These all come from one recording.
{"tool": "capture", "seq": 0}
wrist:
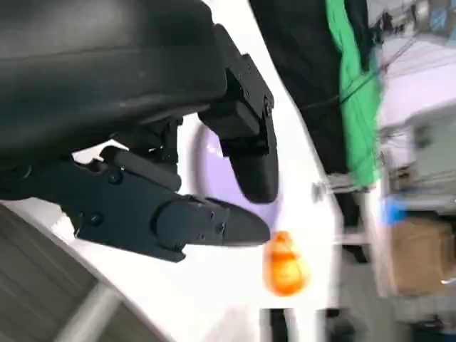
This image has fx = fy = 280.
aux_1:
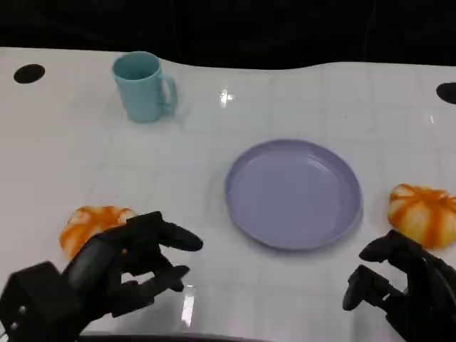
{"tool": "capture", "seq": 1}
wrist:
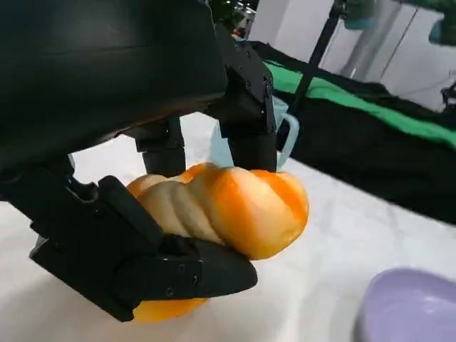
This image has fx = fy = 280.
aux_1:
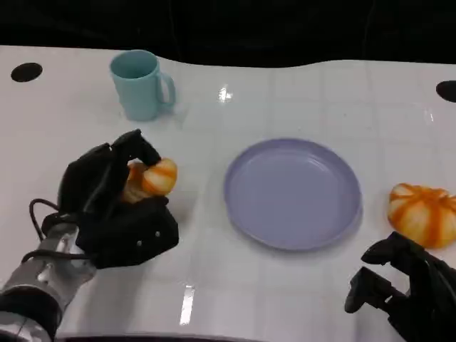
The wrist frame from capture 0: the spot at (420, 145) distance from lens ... 1314 millimeters
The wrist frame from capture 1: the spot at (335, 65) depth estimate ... 1763 millimeters
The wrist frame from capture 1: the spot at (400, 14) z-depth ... 1579 millimeters
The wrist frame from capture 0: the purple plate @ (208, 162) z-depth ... 359 millimeters
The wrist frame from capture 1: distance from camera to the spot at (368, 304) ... 190 millimeters
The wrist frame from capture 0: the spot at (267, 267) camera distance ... 447 millimeters
